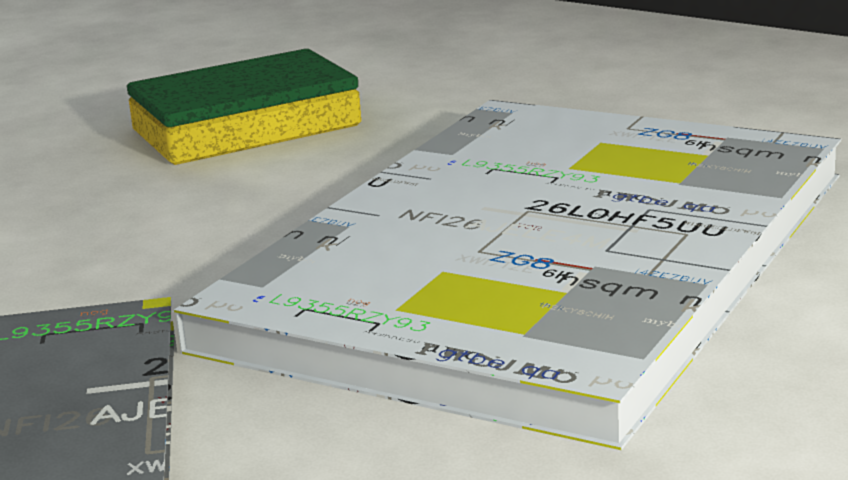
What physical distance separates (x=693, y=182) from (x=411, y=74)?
0.793 feet

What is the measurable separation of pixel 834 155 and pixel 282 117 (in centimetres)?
24.4

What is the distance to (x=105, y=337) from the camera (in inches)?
19.89

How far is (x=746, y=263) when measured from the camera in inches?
20.89

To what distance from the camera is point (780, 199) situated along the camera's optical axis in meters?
0.563

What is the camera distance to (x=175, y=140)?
0.680 m

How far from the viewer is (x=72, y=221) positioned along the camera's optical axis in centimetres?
63.0

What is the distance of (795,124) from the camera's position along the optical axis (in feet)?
2.249

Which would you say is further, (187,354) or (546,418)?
(187,354)

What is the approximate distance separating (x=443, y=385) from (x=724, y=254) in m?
0.117

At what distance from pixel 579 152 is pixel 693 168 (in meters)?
0.049

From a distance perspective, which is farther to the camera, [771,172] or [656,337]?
[771,172]

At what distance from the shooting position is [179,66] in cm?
83.0

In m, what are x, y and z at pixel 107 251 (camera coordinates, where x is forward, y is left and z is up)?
(0.599, 0.123, -0.004)

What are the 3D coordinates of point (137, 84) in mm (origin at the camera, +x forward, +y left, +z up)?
(720, 134, 73)

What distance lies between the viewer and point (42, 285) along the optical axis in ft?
1.879

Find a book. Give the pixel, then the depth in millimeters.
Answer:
[523,267], 522 millimeters

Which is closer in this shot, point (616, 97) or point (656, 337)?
point (656, 337)
